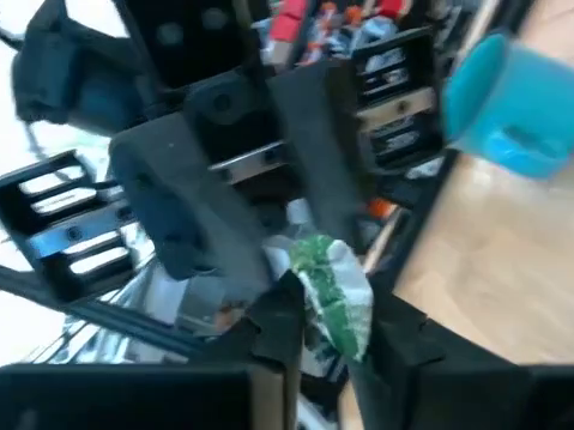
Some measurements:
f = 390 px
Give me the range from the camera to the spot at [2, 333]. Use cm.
230.2

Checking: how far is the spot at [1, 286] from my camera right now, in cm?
60.8

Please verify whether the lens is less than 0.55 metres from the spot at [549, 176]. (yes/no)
Yes

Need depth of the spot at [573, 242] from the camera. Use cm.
29.9

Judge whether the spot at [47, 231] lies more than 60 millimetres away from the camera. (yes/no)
Yes

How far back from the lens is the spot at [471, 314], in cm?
39.2

